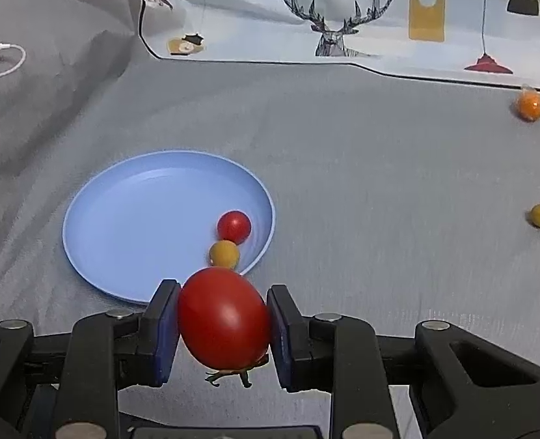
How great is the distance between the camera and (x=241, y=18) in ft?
2.53

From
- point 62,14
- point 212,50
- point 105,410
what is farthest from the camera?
point 212,50

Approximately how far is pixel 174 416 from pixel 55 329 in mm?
127

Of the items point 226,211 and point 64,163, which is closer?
point 226,211

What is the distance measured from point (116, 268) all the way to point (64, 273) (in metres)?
0.05

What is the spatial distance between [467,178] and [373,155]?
0.367 ft

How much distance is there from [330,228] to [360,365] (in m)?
0.39

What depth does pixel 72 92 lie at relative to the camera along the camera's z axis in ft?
1.77

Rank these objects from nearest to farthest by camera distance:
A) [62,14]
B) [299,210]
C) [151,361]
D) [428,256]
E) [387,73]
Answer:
[151,361], [428,256], [299,210], [62,14], [387,73]

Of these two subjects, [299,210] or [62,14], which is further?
[62,14]

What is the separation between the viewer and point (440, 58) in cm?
69.9

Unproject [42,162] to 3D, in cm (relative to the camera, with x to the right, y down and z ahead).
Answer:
(-25.8, -6.2, 51.0)

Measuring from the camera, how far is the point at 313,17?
760mm

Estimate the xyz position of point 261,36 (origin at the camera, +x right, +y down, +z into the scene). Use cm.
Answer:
(-1.0, -29.9, 75.9)

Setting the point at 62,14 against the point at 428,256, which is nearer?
the point at 428,256

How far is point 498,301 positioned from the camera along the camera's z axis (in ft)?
1.31

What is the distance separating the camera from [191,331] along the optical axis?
125 mm

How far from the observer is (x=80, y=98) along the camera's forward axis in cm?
56.1

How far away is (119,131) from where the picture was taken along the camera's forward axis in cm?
57.6

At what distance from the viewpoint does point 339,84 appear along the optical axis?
654mm

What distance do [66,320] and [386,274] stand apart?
0.28m

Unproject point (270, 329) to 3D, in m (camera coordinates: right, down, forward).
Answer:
(0.000, 0.030, 0.129)

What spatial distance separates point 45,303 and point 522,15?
0.78 metres
